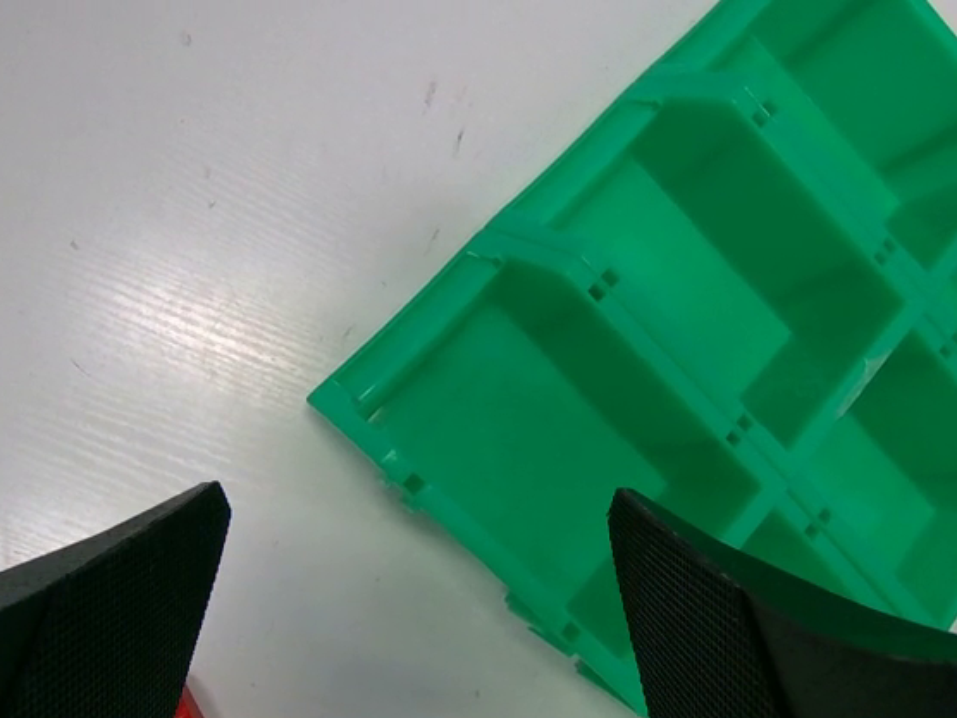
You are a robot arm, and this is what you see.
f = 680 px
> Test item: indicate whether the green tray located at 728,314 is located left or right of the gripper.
right
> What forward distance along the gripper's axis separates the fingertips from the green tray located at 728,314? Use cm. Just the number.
21.1
